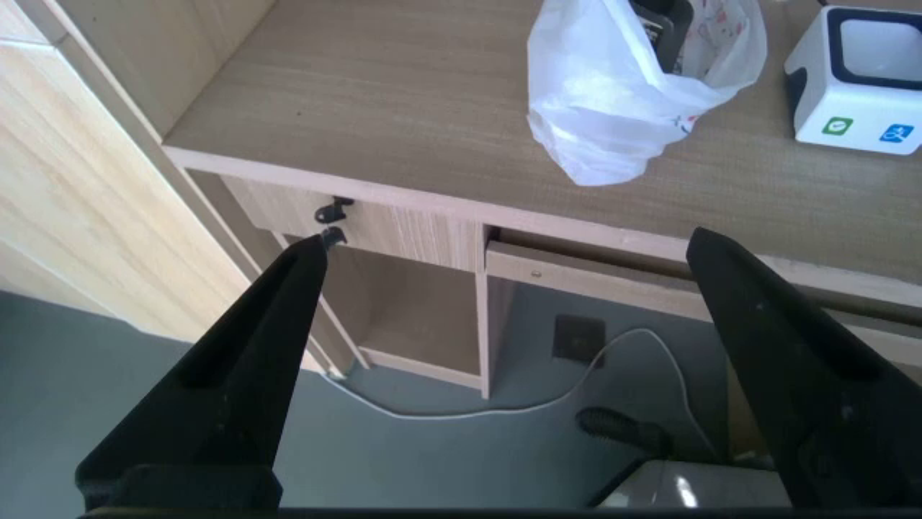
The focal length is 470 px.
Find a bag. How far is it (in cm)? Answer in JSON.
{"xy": [620, 87], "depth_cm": 31.7}
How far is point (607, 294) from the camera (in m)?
0.520
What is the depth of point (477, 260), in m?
0.510
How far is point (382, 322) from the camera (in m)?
0.982
